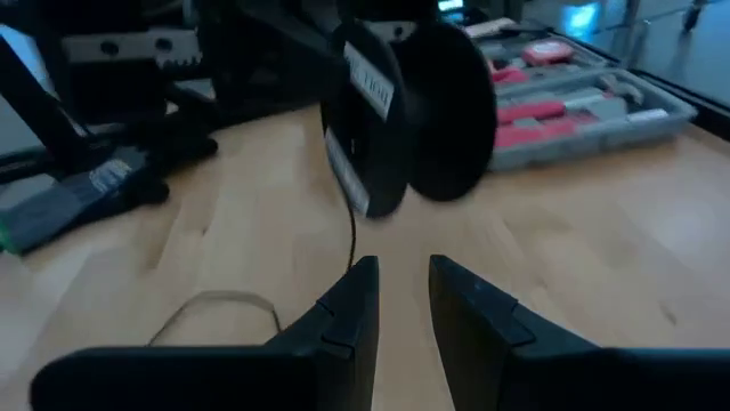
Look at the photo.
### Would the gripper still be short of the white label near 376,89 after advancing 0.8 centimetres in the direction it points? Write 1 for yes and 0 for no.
1

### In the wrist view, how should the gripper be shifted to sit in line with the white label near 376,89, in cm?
0.8 centimetres left, then 4.9 centimetres up.

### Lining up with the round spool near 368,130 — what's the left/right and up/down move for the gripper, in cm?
1.0 centimetres left, then 3.7 centimetres up.

